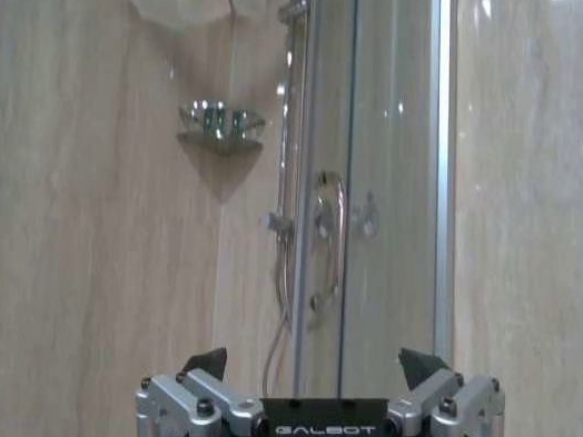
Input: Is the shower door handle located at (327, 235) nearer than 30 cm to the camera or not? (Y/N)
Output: N
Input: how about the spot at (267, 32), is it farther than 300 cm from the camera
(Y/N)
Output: N
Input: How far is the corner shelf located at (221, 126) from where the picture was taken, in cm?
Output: about 132.3 cm
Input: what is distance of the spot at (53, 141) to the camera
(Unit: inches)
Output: about 40.3 in
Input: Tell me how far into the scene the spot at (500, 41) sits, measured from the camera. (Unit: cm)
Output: about 79.5 cm
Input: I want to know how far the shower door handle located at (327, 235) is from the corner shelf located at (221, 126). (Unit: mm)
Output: about 877 mm
